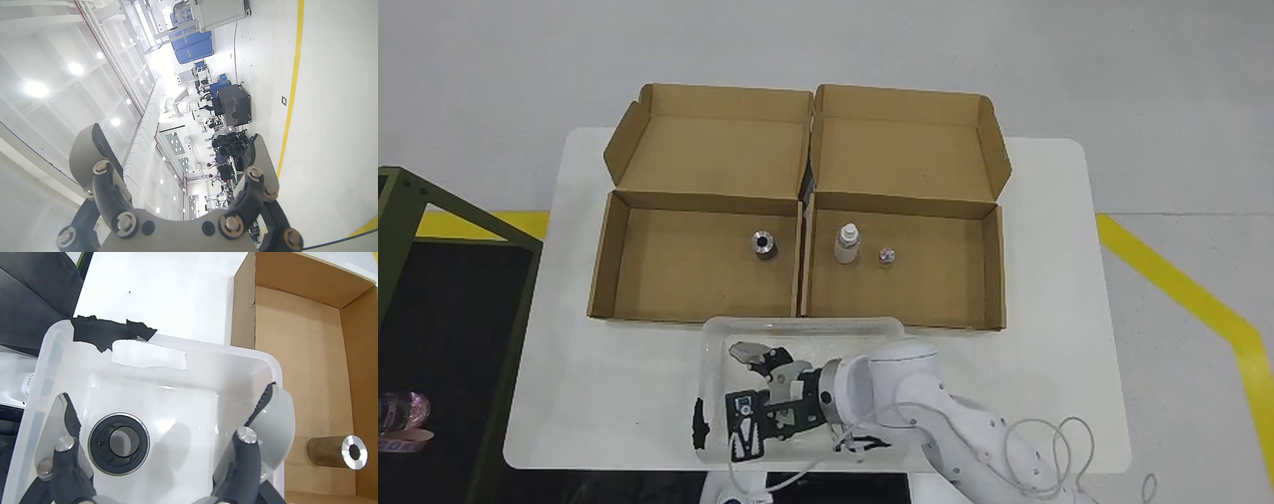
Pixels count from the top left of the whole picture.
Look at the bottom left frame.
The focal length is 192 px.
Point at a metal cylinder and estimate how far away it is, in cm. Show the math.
Position in the image: (338, 453)
Edges: (335, 436), (338, 467)
Span in the image = √((338 - 335)² + (467 - 436)²) = 31 px
True span ≈ 3.6 cm
Depth = focal length × true span / span in the image = 192 × 3.6 / 31 = 22.3 cm
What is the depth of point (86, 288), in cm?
27.3
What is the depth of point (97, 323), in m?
0.15
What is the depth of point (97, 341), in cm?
16.6
